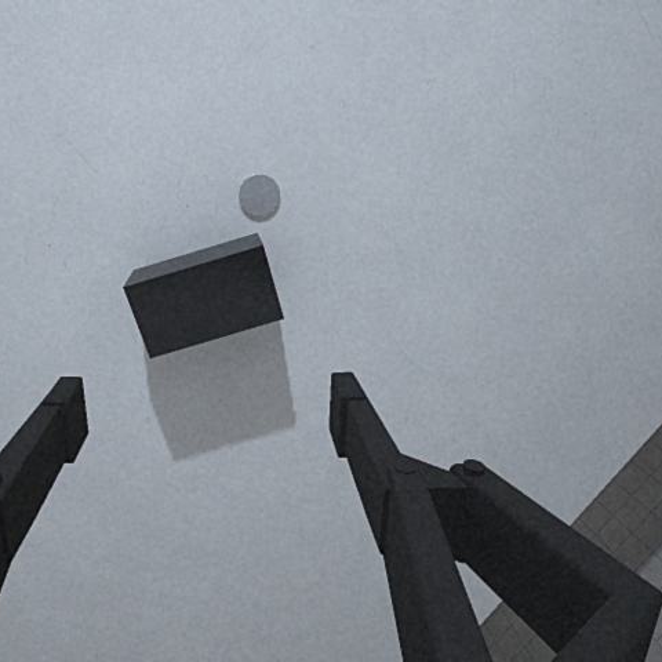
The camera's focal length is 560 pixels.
I need to move sideways to line up with the surface at 389,425, and the move is 100 mm right.
Of the coin and the block, the one closer to the gripper's fingertips is the block.
The forward offset of the surface at 421,417 from the gripper's fingertips along the tool axis is 139 mm.
To be aimed dead at the surface at 421,417, I should move in my camera view down.
The left/right displacement of the surface at 421,417 relative to the tool tip is 119 mm right.
